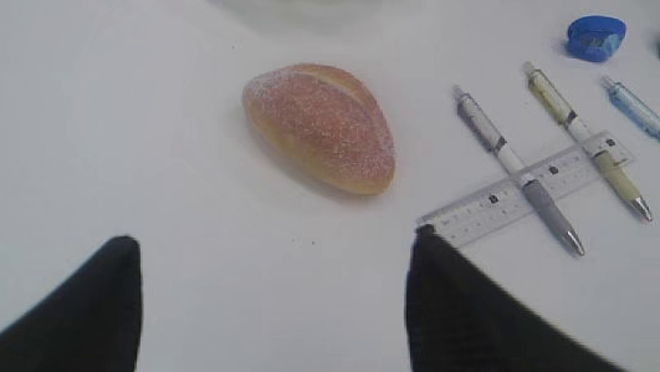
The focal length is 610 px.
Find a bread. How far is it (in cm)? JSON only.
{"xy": [321, 123], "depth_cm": 37.2}
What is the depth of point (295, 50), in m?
0.489
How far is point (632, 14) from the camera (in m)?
0.548
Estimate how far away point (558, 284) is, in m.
0.381
